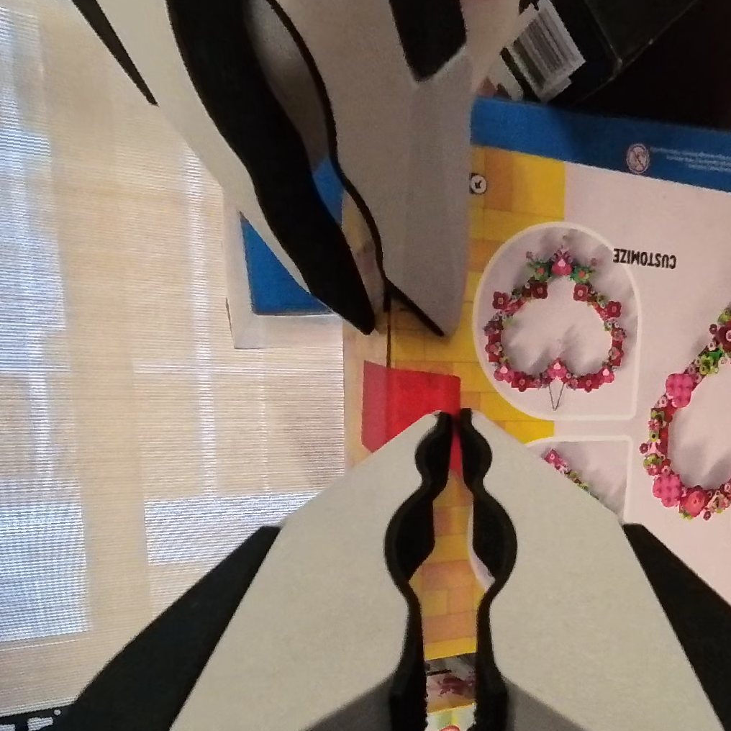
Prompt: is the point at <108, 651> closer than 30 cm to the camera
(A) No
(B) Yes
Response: (A) No

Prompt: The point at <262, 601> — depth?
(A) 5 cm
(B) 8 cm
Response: (B) 8 cm

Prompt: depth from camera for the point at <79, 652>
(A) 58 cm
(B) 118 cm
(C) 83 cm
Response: (A) 58 cm

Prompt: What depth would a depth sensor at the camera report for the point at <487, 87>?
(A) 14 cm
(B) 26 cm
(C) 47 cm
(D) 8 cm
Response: (B) 26 cm

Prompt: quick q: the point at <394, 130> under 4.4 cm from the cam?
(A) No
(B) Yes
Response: (A) No

